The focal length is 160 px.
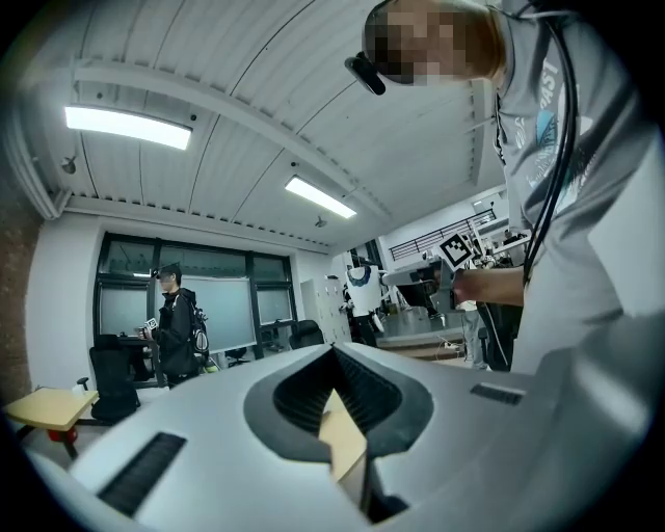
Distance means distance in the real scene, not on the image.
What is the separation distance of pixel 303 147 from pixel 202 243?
223.6 centimetres

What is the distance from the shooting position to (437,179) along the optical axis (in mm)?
2083

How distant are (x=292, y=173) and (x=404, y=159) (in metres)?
1.462

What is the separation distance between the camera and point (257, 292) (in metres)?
2.990

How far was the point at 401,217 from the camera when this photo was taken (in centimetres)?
309.1

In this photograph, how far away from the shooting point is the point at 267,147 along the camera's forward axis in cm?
132.5

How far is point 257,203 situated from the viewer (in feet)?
6.730

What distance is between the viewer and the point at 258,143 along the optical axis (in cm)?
126.3

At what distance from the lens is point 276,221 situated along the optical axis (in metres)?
2.568

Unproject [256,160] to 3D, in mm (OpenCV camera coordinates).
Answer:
(-861, -1179, 1435)

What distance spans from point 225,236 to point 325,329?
2.582 m

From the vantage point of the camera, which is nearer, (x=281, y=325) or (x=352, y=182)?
(x=352, y=182)

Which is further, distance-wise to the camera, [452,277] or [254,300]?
[254,300]

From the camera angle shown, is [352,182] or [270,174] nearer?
[270,174]

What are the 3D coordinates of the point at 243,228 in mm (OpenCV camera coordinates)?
(-1595, -690, 2507)

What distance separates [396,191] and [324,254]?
2.581 metres

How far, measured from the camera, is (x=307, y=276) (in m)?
3.712
